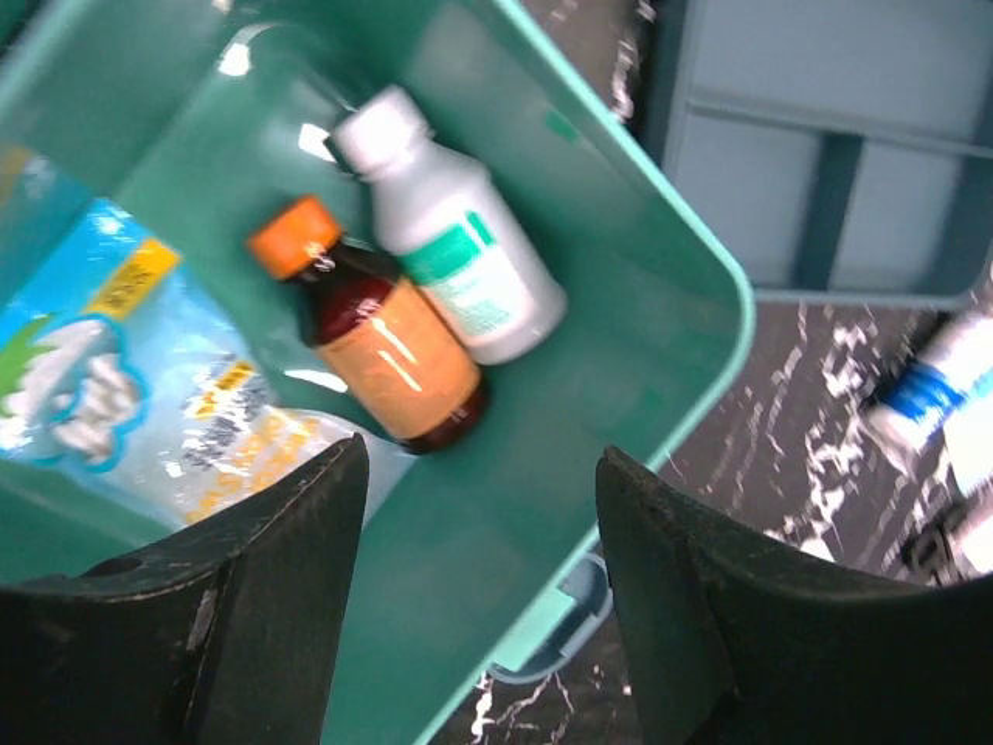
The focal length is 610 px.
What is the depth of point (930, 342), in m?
0.36
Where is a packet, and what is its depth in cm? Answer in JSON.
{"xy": [135, 391], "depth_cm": 20.9}
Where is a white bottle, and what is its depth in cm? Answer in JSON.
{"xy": [446, 224], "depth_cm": 20.2}
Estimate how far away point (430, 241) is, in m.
0.20
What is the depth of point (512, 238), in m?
0.21
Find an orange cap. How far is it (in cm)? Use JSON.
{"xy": [304, 232], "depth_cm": 19.6}
